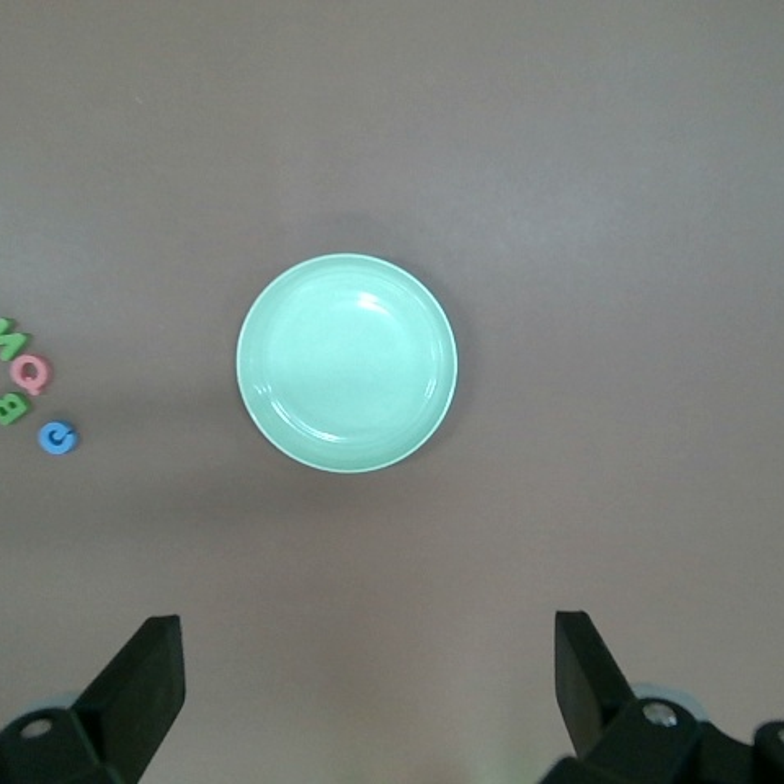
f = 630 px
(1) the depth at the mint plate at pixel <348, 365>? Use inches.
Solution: 23.2 inches
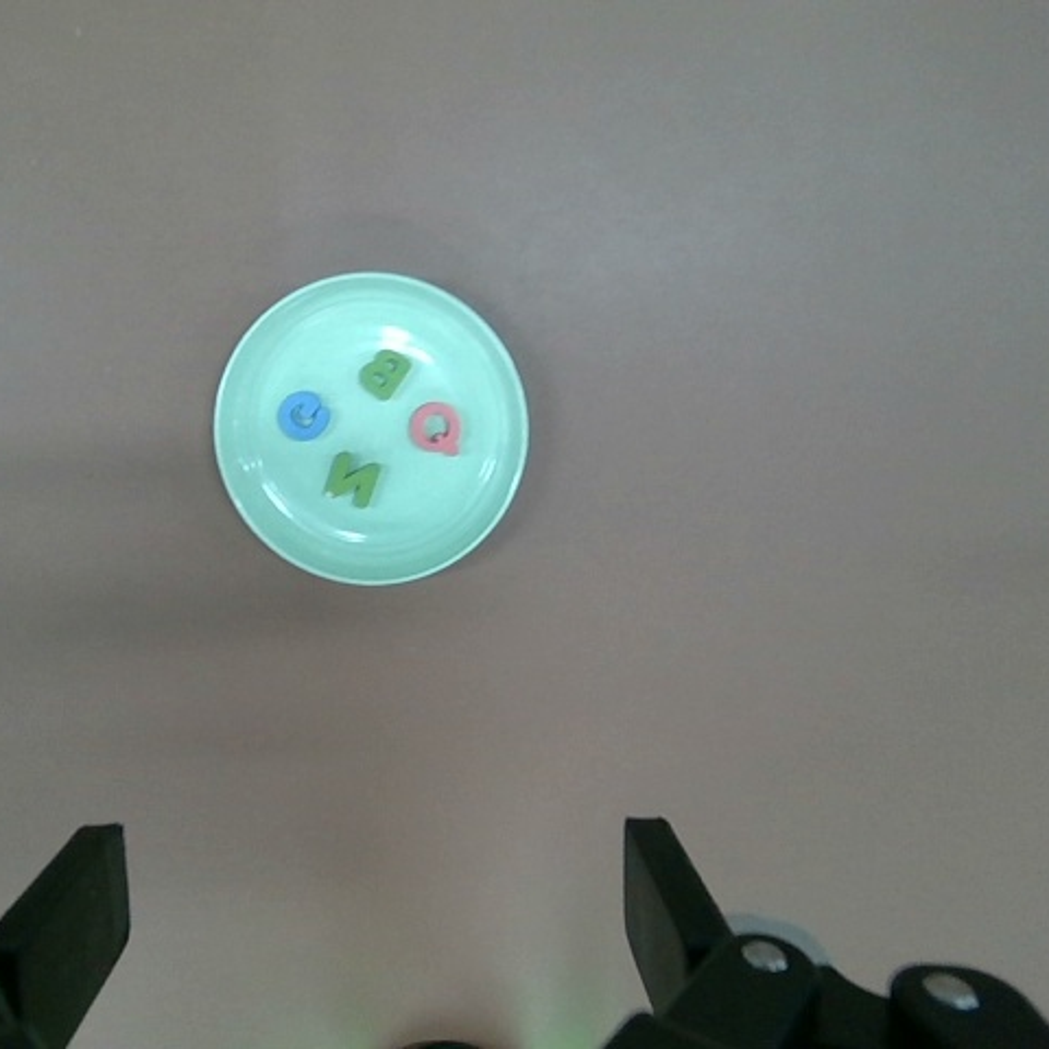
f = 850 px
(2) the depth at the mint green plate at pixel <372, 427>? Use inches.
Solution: 21.9 inches
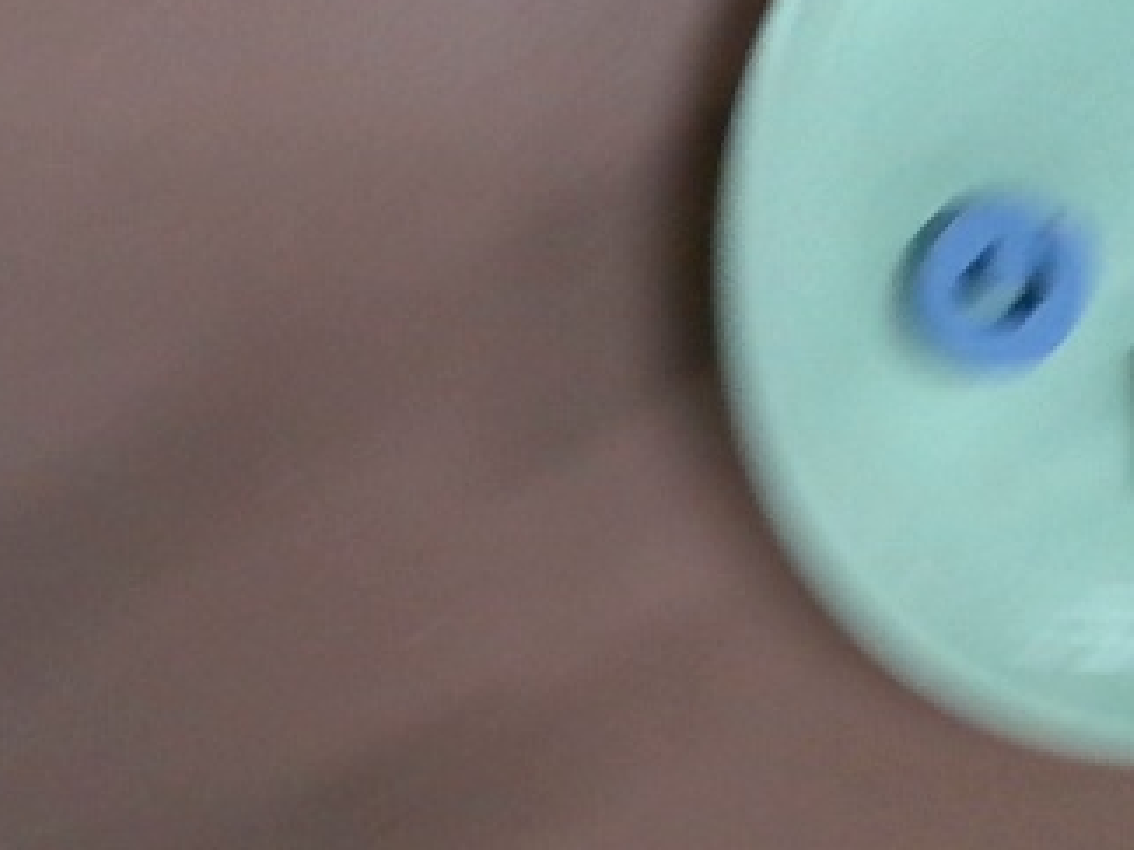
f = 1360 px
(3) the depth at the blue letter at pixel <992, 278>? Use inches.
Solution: 9.5 inches
